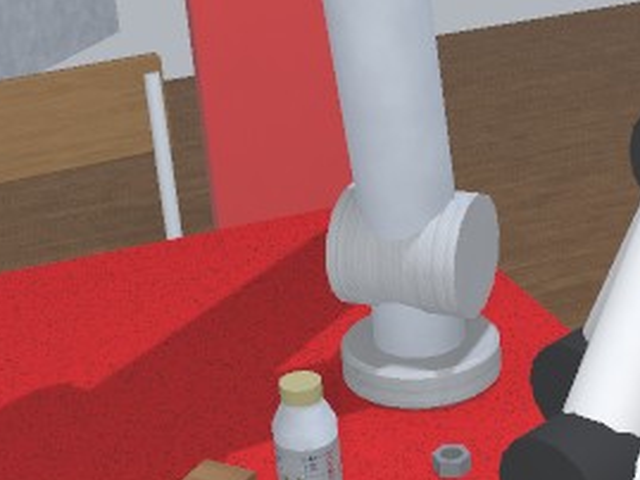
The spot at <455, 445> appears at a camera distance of 103.7 cm.
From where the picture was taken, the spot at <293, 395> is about 94.8 cm away.
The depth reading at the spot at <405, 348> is 112.8 cm.
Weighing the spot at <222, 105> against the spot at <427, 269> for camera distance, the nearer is the spot at <427, 269>.
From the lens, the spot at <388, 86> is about 101.3 cm away.
